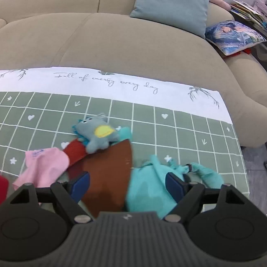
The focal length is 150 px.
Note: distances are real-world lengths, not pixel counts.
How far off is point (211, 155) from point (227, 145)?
7.0 cm

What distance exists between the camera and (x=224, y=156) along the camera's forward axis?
30.8 cm

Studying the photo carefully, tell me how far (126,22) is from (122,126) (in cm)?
59.9

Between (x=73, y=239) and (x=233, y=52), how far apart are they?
0.91 meters

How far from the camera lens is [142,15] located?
64.2 cm

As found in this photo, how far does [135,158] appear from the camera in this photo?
0.27 meters

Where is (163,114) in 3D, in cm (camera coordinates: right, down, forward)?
(6.5, -4.2, 33.3)

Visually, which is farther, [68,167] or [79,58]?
[79,58]

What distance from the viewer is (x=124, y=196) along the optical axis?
0.19m

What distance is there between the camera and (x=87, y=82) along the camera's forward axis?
0.34m

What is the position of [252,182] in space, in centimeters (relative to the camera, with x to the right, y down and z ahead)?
(78.5, 31.2, 74.8)

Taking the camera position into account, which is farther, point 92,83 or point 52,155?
point 92,83

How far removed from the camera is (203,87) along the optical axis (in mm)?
444

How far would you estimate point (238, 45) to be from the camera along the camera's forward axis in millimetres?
572

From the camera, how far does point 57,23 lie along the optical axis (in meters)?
0.54

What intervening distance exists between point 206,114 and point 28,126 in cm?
41.5

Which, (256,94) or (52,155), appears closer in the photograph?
(52,155)
